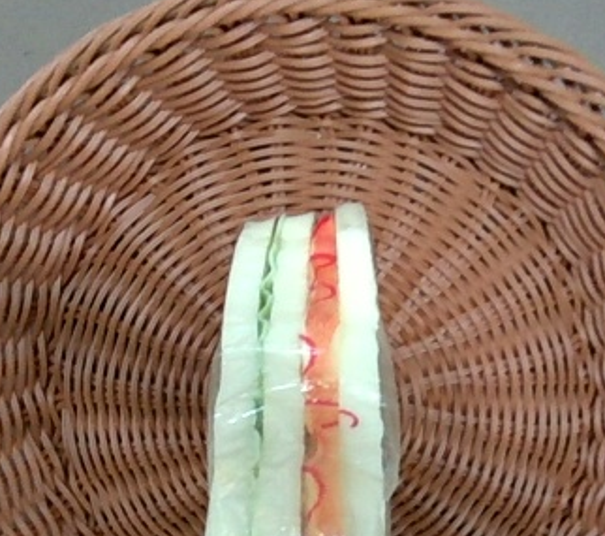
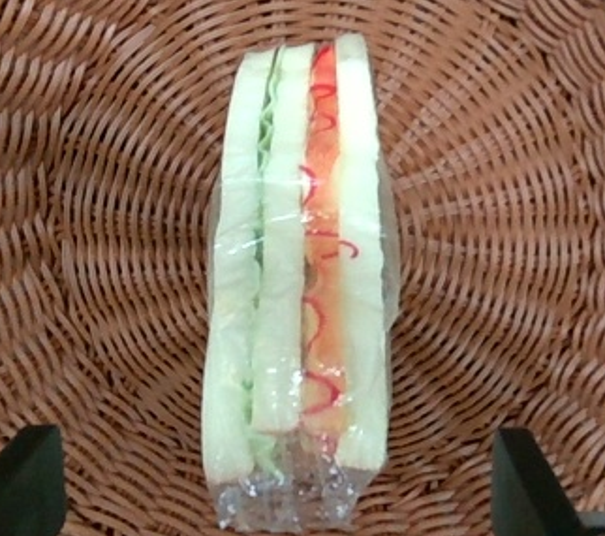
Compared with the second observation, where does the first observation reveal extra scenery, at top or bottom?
Top.
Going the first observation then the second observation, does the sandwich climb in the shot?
Yes.
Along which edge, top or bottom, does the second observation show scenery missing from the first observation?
Bottom.
